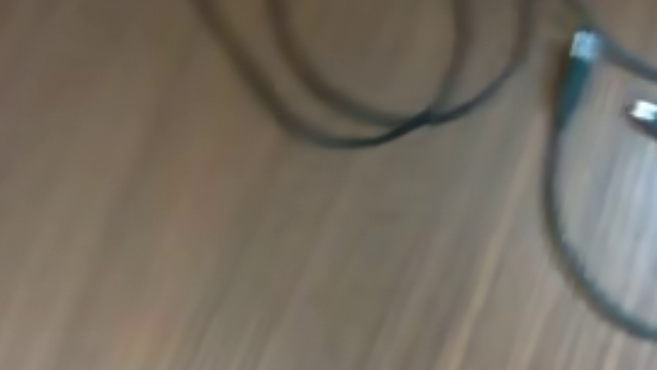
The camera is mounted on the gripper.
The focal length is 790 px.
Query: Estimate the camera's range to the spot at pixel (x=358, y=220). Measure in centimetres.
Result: 38.3 centimetres.
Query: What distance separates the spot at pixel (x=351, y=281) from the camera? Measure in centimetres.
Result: 37.9 centimetres.
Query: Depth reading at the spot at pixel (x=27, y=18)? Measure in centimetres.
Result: 38.8 centimetres.
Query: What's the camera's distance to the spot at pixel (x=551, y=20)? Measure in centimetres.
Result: 39.7 centimetres.
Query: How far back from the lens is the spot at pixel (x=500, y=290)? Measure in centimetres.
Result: 38.1 centimetres.
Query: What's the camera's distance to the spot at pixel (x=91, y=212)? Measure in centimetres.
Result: 37.9 centimetres.
